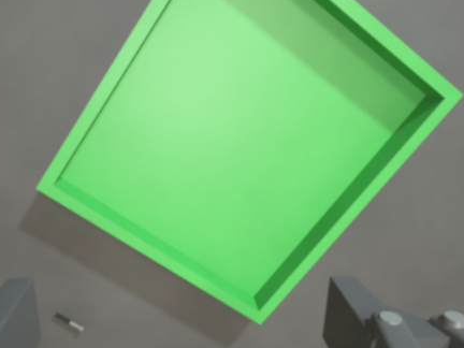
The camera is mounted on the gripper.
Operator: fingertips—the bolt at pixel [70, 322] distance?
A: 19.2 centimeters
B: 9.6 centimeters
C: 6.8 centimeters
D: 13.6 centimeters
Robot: D
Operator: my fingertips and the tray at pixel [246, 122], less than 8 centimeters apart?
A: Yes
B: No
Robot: B
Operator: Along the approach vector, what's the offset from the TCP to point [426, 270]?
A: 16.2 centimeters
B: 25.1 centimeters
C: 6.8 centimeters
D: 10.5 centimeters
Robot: D
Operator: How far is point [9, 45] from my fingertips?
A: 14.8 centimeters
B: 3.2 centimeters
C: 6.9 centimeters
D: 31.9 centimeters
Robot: A
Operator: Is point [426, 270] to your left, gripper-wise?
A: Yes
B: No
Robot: B
